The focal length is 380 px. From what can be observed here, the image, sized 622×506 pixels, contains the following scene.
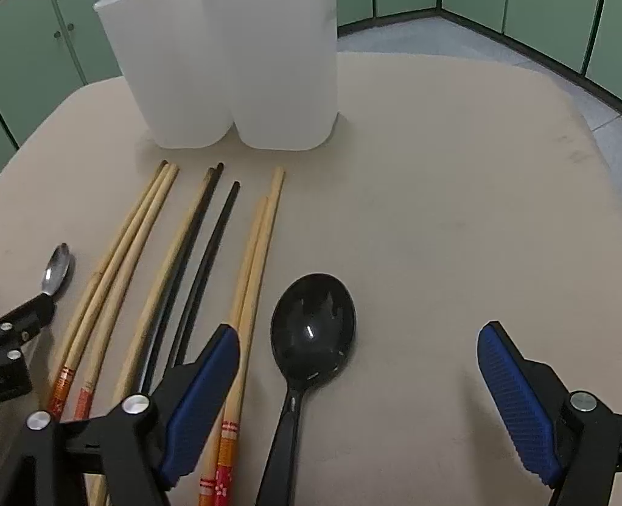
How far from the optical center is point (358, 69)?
0.980 feet

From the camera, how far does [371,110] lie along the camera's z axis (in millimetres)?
253

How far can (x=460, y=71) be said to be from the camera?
0.280m

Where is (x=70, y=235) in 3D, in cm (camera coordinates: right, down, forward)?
(-16.8, -0.9, 22.1)

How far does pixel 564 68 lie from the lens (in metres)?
1.151

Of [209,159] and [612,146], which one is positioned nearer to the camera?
[209,159]

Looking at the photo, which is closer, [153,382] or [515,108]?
[153,382]

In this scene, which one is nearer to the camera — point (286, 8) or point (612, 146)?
point (286, 8)

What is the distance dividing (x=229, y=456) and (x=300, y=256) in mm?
99

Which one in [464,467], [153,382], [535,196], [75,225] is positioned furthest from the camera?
[75,225]

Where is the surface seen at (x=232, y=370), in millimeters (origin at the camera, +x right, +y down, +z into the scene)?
(-24, 35, 107)

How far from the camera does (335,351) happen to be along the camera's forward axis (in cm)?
14.3

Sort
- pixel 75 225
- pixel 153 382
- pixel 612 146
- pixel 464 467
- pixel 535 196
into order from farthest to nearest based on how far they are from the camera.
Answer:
pixel 612 146 → pixel 75 225 → pixel 535 196 → pixel 153 382 → pixel 464 467

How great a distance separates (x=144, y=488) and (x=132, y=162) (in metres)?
0.257

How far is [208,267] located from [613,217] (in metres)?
0.229

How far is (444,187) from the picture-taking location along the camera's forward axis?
197mm

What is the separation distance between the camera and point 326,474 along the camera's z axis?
12.1cm

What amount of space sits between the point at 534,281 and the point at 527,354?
3.8cm

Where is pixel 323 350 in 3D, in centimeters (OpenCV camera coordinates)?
(0.4, 3.8, 14.2)

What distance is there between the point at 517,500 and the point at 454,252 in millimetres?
117

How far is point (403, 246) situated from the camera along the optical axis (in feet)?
0.582

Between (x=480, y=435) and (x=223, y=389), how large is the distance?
0.095m

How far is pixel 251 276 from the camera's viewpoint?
177 mm
